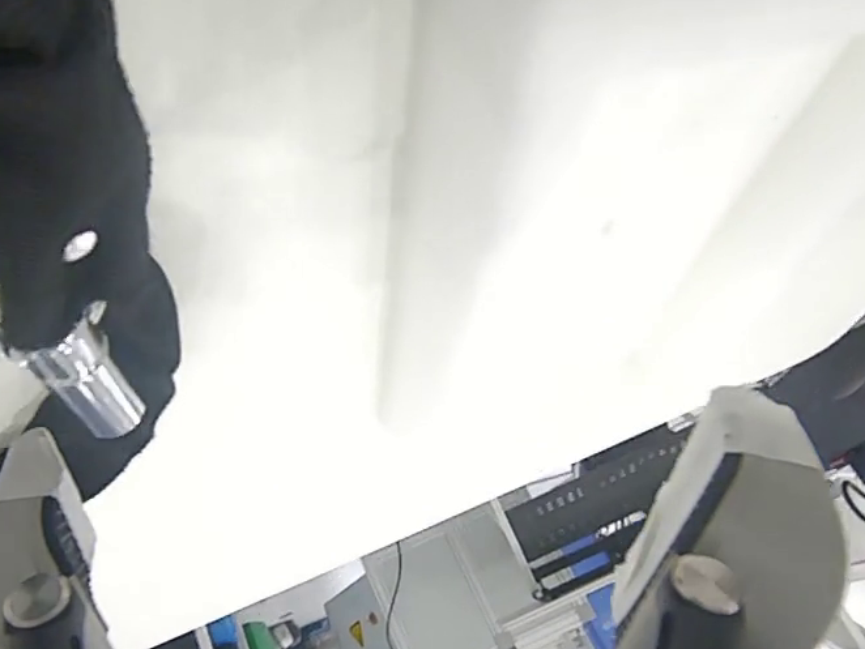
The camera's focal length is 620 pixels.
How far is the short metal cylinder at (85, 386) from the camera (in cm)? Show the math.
True size: about 1.6 cm
Edge pixels: (62, 402), (117, 366)
Apparent size = sqrt((117 - 62)^2 + (402 - 366)^2) = 66 px
Depth = focal length * true size / apparent size = 620 * 1.6 / 66 = 15.0 cm
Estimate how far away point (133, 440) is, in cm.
19.9
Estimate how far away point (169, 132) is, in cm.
14.4
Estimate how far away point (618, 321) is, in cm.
29.0
